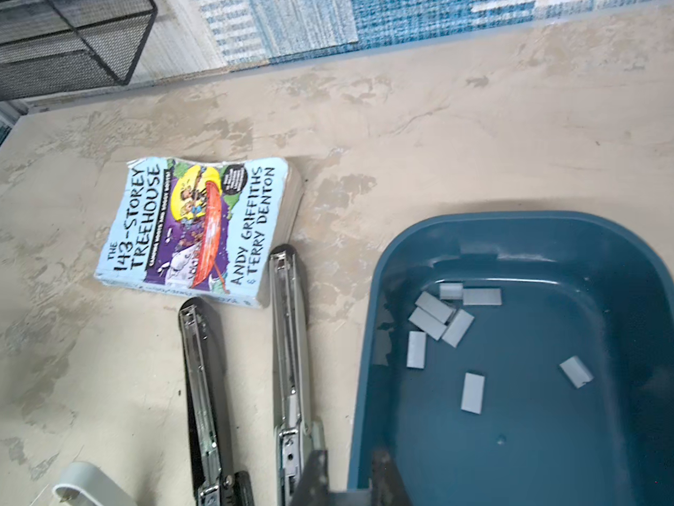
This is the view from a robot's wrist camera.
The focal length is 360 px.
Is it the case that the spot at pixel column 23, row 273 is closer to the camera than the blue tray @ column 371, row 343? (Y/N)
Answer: N
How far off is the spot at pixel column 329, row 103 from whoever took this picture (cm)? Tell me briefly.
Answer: Somewhere near 43.1 centimeters.
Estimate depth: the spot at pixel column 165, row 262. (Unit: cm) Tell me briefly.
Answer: 35.7 centimeters or so.
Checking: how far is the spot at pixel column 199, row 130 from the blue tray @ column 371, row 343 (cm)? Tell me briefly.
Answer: Estimated: 38.3 centimeters.
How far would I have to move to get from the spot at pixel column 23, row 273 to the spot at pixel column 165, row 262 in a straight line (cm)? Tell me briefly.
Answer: 22.8 centimeters
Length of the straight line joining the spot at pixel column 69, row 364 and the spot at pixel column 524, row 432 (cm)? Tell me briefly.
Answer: approx 40.8 centimeters
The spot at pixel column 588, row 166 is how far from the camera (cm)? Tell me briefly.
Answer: About 30.2 centimeters.
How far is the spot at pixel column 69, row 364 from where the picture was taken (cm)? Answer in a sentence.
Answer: That's 36.2 centimeters.
